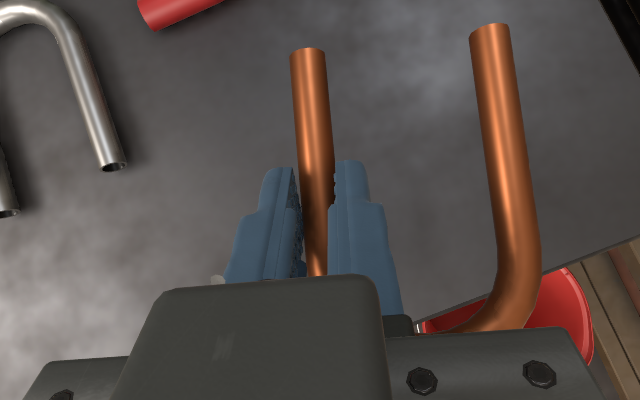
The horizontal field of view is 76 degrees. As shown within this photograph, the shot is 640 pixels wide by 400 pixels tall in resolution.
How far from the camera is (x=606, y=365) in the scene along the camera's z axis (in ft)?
2.85

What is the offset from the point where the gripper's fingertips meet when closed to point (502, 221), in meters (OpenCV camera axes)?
(0.067, 0.010, -0.009)

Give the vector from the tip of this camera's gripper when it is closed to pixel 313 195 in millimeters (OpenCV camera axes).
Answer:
(-2, 0, -4)

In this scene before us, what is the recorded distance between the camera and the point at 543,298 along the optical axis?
2.695ft

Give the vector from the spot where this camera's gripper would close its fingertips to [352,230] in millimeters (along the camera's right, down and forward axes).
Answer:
(9, 10, -45)

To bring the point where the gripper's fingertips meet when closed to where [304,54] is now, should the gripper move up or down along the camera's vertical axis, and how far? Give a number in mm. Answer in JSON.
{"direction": "up", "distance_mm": 55}

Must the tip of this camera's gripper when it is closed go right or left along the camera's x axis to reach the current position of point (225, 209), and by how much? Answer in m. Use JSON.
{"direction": "left", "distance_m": 0.063}

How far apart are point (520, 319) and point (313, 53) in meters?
0.12

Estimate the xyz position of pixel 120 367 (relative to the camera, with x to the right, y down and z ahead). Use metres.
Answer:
(-0.036, 0.030, 0.074)

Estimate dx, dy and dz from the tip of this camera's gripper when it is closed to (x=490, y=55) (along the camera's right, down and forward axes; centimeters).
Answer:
(6.4, -5.2, -0.5)

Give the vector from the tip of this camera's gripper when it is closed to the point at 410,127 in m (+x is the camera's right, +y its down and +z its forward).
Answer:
(0.060, -0.045, 0.110)

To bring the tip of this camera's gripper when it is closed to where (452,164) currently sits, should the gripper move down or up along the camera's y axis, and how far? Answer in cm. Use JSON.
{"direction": "up", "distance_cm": 2.1}

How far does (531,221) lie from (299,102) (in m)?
0.10

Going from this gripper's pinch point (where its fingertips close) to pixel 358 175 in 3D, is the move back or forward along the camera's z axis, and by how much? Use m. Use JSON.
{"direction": "back", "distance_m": 0.020}

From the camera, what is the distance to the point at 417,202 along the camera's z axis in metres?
0.26

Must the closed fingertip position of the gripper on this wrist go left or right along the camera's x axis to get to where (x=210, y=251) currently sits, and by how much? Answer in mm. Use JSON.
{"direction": "left", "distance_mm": 73}

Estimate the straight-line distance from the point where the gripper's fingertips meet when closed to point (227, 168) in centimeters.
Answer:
13.7

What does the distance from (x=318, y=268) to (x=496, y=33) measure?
0.11m

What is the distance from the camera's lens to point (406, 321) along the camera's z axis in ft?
0.28

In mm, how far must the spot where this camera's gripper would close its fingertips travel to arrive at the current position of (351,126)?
126
